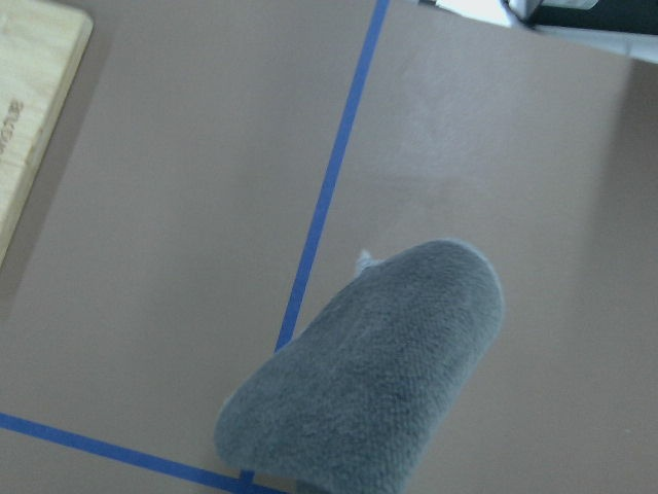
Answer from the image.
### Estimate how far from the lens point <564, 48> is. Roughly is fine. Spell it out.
fifteen inches

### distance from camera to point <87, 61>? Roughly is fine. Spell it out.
fifteen inches

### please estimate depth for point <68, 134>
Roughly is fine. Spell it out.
fifteen inches

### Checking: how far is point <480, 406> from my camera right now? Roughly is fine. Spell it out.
fourteen inches

